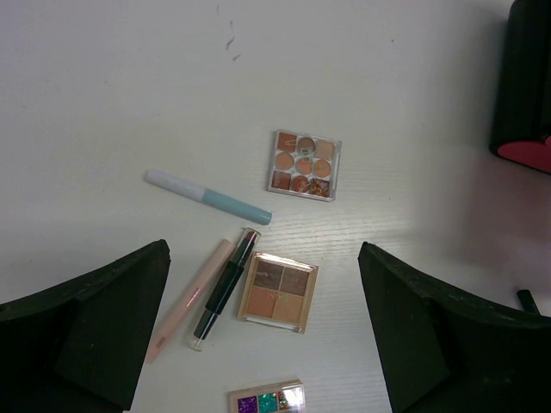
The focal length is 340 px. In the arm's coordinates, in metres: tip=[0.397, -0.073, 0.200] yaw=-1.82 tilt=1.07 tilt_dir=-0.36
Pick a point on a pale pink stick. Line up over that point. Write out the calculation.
Pale pink stick: pixel (219, 258)
Where the gripper would land: (234, 261)
Gap right in the picture ≈ -0.014 m
Gap up in the picture ≈ 0.003 m
Picture right, in the arm's axes = (cos(yaw), sin(yaw)) = (cos(-1.82), sin(-1.82)) = (-0.247, -0.969)
Picture up, in the arm's axes = (-sin(yaw), cos(yaw)) = (0.969, -0.247)
Move = gap right × picture right + gap up × picture up = -0.014 × (-0.247, -0.969) + 0.003 × (0.969, -0.247) = (0.006, 0.013) m
New position = tip + move = (0.397, -0.073) + (0.006, 0.013) = (0.403, -0.060) m
Length of the move = √(0.006² + 0.013²) = 0.014 m
Lined up already (within 0.02 m)? 0.014 < 0.02, so yes
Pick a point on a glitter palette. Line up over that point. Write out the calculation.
Glitter palette: pixel (281, 396)
Where the gripper would land: (234, 261)
Gap right in the picture ≈ 0.048 m
Gap up in the picture ≈ -0.128 m
Picture right, in the arm's axes = (cos(yaw), sin(yaw)) = (cos(-1.82), sin(-1.82)) = (-0.247, -0.969)
Picture up, in the arm's axes = (-sin(yaw), cos(yaw)) = (0.969, -0.247)
Move = gap right × picture right + gap up × picture up = 0.048 × (-0.247, -0.969) + (-0.128) × (0.969, -0.247) = (-0.136, -0.015) m
New position = tip + move = (0.397, -0.073) + (-0.136, -0.015) = (0.261, -0.088) m
Length of the move = √((-0.136)² + (-0.015)²) = 0.137 m
Lined up already (within 0.02 m)? 0.137 ≥ 0.02, so no
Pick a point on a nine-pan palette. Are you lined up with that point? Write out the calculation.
Nine-pan palette: pixel (305, 159)
Where the gripper would land: (234, 261)
Gap right in the picture ≈ 0.073 m
Gap up in the picture ≈ 0.104 m
Picture right, in the arm's axes = (cos(yaw), sin(yaw)) = (cos(-1.82), sin(-1.82)) = (-0.247, -0.969)
Picture up, in the arm's axes = (-sin(yaw), cos(yaw)) = (0.969, -0.247)
Move = gap right × picture right + gap up × picture up = 0.073 × (-0.247, -0.969) + 0.104 × (0.969, -0.247) = (0.083, -0.096) m
New position = tip + move = (0.397, -0.073) + (0.083, -0.096) = (0.480, -0.169) m
Length of the move = √(0.083² + (-0.096)²) = 0.127 m
Lined up (within 0.02 m)? 0.127 ≥ 0.02, so no
